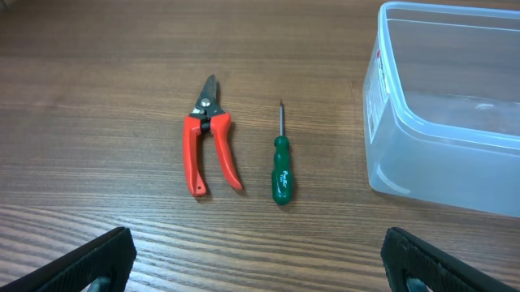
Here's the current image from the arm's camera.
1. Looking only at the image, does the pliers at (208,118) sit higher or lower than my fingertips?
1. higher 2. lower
1
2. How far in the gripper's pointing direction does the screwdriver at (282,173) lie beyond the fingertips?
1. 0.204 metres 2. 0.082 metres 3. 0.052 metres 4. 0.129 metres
4
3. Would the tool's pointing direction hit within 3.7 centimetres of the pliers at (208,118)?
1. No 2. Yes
1
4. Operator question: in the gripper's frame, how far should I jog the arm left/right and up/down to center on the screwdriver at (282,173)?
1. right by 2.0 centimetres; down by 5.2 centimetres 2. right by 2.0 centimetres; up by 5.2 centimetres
1
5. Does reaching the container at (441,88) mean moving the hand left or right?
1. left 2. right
2
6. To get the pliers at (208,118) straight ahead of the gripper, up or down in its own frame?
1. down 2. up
1
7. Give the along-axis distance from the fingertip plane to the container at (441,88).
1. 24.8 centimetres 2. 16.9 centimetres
1
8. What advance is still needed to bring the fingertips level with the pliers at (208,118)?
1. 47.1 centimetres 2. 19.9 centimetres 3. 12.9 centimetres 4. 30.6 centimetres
2
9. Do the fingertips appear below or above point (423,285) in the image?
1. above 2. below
1
